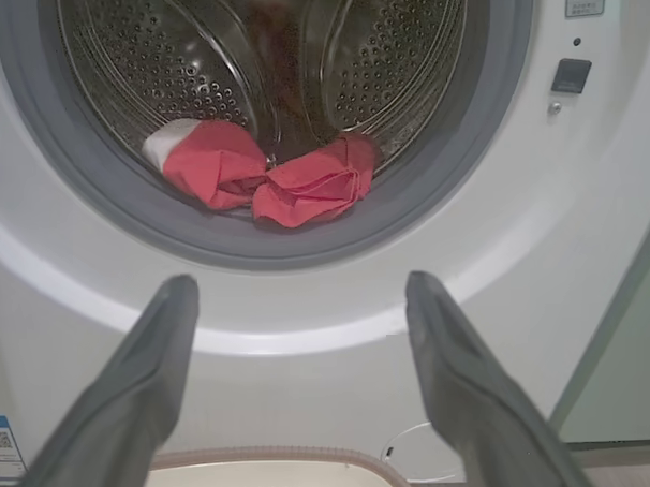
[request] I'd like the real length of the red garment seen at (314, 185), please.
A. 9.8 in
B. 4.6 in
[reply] B
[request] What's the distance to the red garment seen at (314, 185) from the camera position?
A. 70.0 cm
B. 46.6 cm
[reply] B
